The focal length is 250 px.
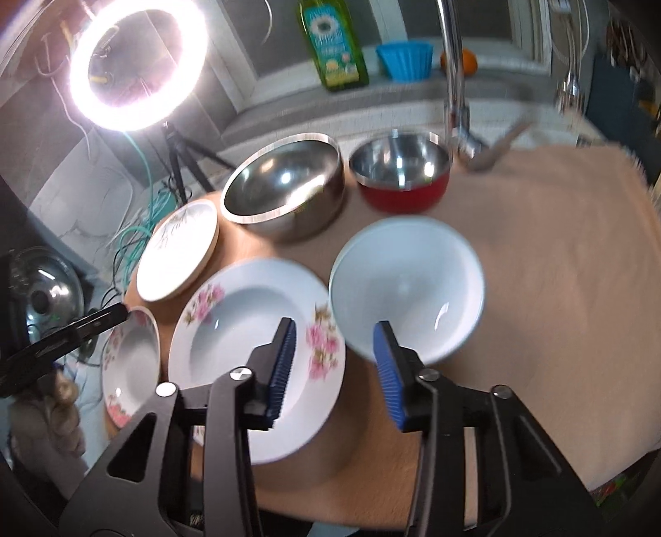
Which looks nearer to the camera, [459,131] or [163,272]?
[459,131]

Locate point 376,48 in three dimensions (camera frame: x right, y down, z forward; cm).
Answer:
(8.7, -41.3, 35.8)

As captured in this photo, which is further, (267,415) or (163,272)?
(163,272)

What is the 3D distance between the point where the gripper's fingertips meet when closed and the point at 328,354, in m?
0.07

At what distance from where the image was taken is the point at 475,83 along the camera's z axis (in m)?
0.32

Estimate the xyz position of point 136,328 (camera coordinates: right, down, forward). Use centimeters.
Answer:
(-28.9, 9.8, 28.6)

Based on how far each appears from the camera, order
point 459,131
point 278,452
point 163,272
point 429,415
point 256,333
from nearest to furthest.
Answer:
1. point 429,415
2. point 278,452
3. point 256,333
4. point 459,131
5. point 163,272

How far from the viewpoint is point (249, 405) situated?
0.07 meters

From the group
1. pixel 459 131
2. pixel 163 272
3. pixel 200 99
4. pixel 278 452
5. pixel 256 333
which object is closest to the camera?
pixel 278 452

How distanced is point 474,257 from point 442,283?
35 mm

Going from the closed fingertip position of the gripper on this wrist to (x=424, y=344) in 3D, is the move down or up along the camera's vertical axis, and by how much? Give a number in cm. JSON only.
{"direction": "down", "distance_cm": 2.1}

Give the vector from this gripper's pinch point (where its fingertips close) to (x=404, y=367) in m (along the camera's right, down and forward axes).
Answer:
(0.024, 0.000, -0.048)

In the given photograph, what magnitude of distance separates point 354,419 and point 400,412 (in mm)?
140

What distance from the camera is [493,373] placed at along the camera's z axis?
0.16 meters

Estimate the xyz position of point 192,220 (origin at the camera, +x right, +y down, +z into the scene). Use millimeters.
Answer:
(-238, -70, 385)

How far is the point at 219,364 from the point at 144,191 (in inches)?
25.88

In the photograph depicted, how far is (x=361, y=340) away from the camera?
0.17 meters

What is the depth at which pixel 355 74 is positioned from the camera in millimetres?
366

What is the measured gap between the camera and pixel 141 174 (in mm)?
553

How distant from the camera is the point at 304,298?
0.23 m

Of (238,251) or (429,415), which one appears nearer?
(429,415)

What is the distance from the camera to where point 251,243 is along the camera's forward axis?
318mm

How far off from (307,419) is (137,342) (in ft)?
0.96

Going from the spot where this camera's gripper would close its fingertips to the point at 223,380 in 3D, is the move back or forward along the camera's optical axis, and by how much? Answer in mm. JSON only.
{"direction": "back", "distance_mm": 60}

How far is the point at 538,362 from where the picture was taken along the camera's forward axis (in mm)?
153

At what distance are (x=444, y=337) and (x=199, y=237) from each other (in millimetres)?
364

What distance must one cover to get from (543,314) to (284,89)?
2.031 ft
